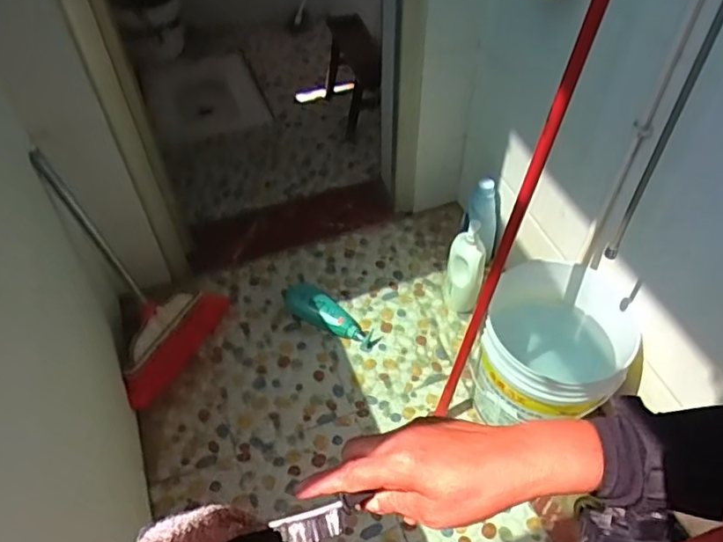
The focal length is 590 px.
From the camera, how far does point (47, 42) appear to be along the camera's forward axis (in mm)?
1165

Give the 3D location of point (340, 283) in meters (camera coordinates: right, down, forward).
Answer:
(-0.060, 0.038, 1.763)

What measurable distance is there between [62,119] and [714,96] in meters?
1.217

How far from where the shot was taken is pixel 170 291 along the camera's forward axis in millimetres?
1752

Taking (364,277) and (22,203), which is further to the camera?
(364,277)

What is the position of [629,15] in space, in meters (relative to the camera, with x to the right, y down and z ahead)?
(0.435, -0.416, 0.940)

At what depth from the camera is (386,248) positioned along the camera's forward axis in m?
1.828

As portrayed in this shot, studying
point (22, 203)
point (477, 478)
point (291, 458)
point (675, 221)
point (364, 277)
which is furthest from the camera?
point (364, 277)

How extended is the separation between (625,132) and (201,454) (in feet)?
3.979

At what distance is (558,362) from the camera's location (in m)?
1.502

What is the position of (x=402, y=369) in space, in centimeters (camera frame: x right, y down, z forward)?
(11.3, 26.7, 158.8)

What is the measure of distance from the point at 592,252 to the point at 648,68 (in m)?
0.423

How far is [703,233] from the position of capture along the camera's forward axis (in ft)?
3.476

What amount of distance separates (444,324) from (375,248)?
13.30 inches

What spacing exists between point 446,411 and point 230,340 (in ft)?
2.008

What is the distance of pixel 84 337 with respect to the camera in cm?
142.2

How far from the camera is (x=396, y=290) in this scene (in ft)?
5.747

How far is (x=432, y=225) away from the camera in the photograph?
1930 mm

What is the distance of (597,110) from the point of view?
1186 millimetres

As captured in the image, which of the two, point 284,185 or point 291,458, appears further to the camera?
point 284,185

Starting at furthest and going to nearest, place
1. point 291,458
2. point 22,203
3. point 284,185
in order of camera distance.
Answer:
point 284,185 > point 291,458 > point 22,203

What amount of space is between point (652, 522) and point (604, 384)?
2.790ft

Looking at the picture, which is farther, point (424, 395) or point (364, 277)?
point (364, 277)
